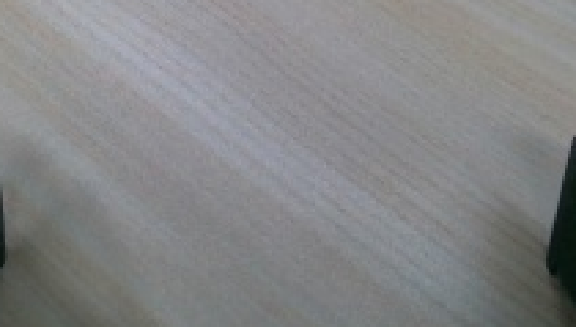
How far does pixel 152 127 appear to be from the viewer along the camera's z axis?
0.11 m

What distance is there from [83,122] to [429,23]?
71 mm

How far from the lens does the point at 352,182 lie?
10.7 cm

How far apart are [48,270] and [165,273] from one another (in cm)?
1.9

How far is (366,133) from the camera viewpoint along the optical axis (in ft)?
0.37

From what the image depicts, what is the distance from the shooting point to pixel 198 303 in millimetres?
97

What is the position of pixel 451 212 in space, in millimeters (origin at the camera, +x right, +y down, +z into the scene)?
(27, 8, 107)

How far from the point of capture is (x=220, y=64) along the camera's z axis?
11.4cm

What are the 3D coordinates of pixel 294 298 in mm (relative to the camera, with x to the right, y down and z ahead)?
(1, 21, 99)

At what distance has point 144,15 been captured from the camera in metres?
0.12

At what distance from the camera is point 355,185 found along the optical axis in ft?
0.35

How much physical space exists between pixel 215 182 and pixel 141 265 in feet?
0.06

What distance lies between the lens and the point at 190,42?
115 mm

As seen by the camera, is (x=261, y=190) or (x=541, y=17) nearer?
(x=261, y=190)

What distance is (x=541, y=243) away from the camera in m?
0.11

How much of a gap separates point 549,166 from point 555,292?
0.074ft

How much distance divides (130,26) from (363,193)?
0.06m

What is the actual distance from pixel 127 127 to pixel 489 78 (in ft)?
0.23

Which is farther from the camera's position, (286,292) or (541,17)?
(541,17)

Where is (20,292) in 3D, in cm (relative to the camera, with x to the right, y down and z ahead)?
(-4.3, 2.1, 9.4)
